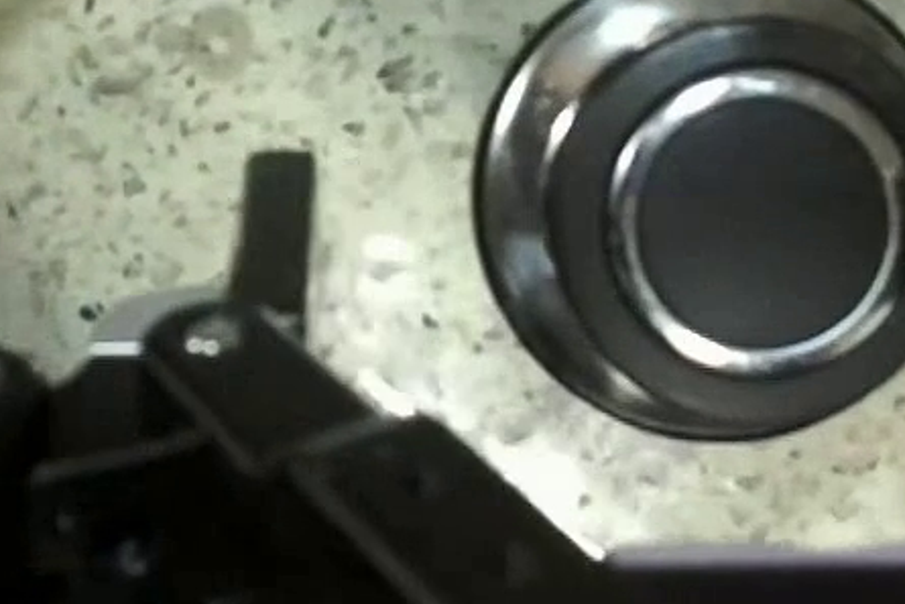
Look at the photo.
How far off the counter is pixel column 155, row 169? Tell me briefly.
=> It's 0 mm up.
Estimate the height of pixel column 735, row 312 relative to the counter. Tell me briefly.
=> It's 64 mm up.
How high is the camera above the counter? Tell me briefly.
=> The camera is at 223 mm.
